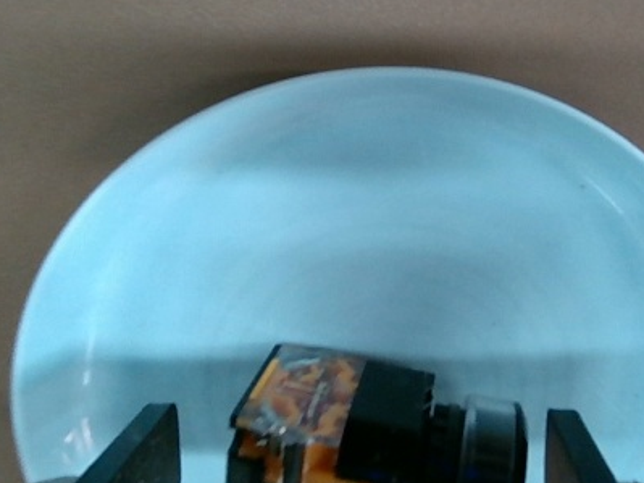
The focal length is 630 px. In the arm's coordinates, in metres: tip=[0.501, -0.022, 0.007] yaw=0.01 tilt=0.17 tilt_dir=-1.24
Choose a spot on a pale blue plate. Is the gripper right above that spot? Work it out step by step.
Pale blue plate: pixel (373, 209)
Where the gripper would land: (368, 423)
Gap right in the image ≈ 0.004 m
Gap up in the image ≈ 0.056 m
Image right, in the arm's axes = (cos(yaw), sin(yaw)) = (cos(0.01), sin(0.01)) = (1.000, 0.010)
Image up, in the arm's axes = (-sin(yaw), cos(yaw)) = (-0.010, 1.000)
Move = gap right × image right + gap up × image up = 0.004 × (1.000, 0.010) + 0.056 × (-0.010, 1.000) = (0.003, 0.056) m
New position = tip + move = (0.501, -0.022) + (0.003, 0.056) = (0.504, 0.034) m
Length of the move = √(0.003² + 0.056²) = 0.056 m
Lined up (within 0.02 m)? 0.056 ≥ 0.02, so no
